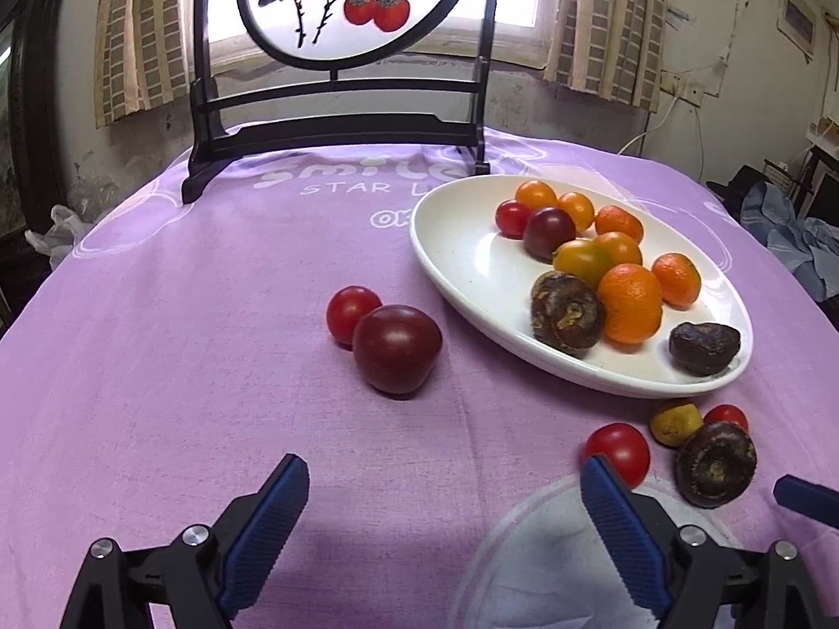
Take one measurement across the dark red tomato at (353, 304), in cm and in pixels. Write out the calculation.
Real size ≈ 3.0 cm
Edge pixels: (331, 334), (366, 288)
Size in the image = √((366 - 331)² + (334 - 288)²) = 58 px
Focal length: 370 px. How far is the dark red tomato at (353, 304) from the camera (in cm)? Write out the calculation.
Depth = focal length · real size / size in the image = 370 · 3.0 / 58 = 19.1 cm
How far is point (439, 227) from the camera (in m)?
0.25
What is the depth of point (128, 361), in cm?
16.6
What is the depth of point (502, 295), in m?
0.23
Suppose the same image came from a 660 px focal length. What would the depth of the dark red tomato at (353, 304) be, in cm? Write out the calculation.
Depth = focal length · real size / size in the image = 660 · 3.0 / 58 = 34.1 cm
